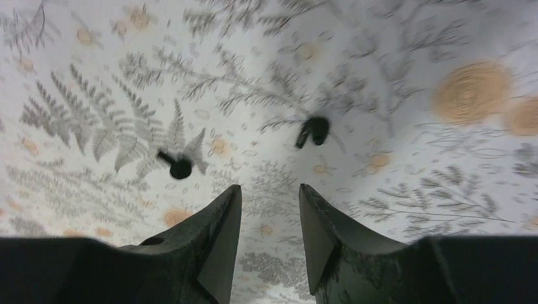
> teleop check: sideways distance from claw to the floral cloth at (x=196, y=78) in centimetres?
4.7 to the left
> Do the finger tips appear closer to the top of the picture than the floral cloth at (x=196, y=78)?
no
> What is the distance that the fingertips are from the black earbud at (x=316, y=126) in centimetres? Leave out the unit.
5.6
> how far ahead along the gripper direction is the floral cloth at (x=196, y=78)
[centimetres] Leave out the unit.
6.7
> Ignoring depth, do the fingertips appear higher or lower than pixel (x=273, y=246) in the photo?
higher
